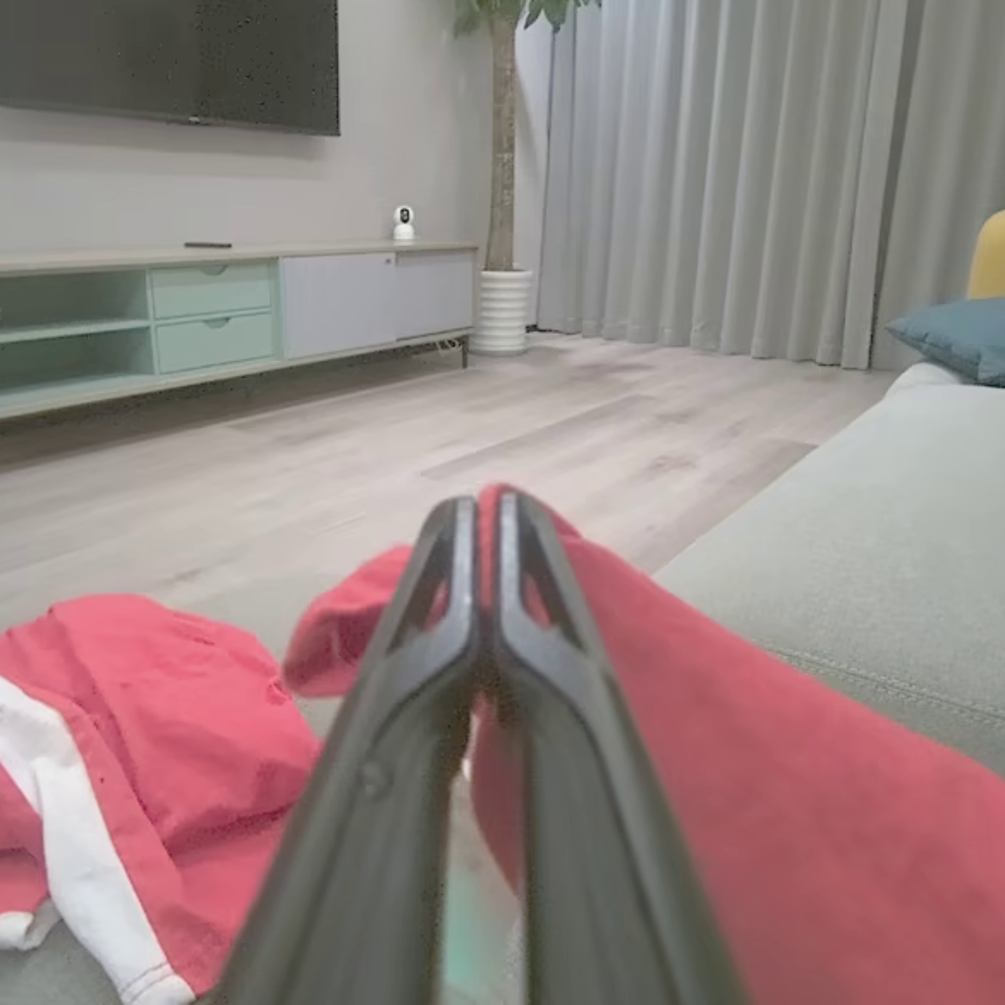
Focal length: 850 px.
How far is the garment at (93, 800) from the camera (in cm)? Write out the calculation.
True span ≈ 16.3 cm
Opposite edges: (47, 932), (162, 606)
Span in pixels = √((162 − 47)² + (932 − 606)²) = 346 px
Depth = focal length × true span / span in pixels = 850 × 16.3 / 346 = 40.0 cm
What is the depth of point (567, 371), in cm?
341.4
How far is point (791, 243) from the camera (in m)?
3.638
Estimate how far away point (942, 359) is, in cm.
161.7
